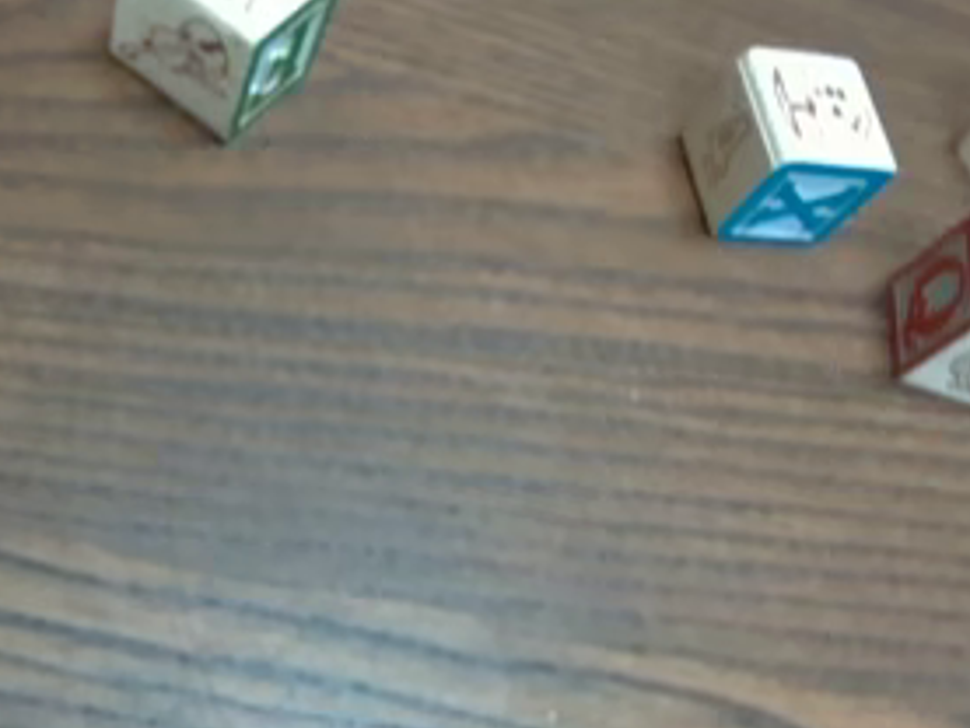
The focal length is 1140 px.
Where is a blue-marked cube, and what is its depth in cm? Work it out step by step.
Pixel: (789, 159)
Edges: (753, 50), (816, 239)
Size in the image = √((816 - 753)² + (239 - 50)²) = 199 px
Physical size ≈ 4.5 cm
Distance = focal length × physical size / size in the image = 1140 × 4.5 / 199 = 25.8 cm
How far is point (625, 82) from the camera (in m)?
0.27
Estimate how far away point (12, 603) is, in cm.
17.8
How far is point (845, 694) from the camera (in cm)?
21.8
